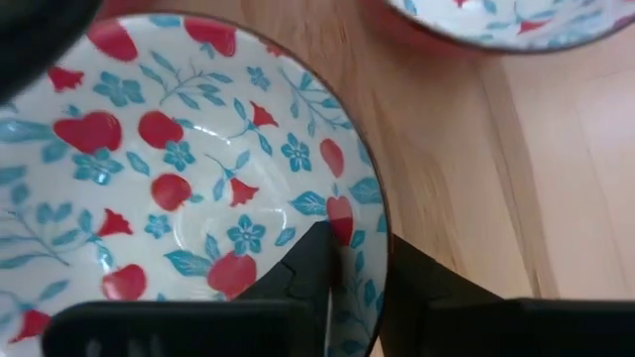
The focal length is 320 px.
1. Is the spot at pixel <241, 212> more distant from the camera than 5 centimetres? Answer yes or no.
Yes.
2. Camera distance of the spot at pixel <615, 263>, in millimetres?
139
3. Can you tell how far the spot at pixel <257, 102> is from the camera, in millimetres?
99
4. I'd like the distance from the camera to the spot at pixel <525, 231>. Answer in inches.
5.4
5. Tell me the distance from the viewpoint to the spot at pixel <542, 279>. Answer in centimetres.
13.8
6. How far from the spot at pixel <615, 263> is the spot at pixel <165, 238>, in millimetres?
187
